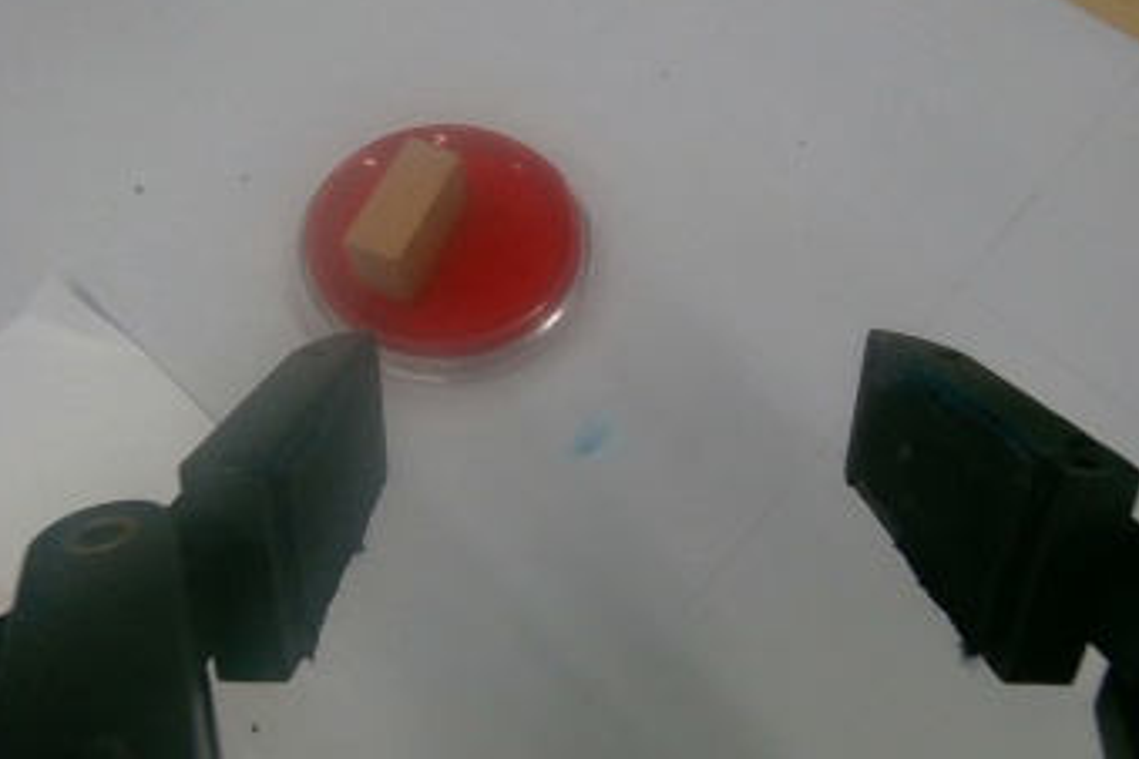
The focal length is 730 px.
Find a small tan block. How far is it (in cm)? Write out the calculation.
Location: (404, 223)
Endpoints: (370, 287), (445, 147)
Span in the image = √((445 − 370)² + (287 − 147)²) = 159 px
Actual span ≈ 4.0 cm
Distance from the camera = focal length × actual span ÷ span in the image = 730 × 4.0 ÷ 159 = 18.4 cm
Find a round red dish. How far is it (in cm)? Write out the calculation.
Location: (495, 300)
Endpoints: (322, 307), (566, 186)
Span in the image = √((566 − 322)² + (307 − 186)²) = 272 px
Actual span ≈ 7.6 cm
Distance from the camera = focal length × actual span ÷ span in the image = 730 × 7.6 ÷ 272 = 20.4 cm
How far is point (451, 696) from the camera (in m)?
0.17
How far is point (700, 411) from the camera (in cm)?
20.0
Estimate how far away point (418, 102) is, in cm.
24.1
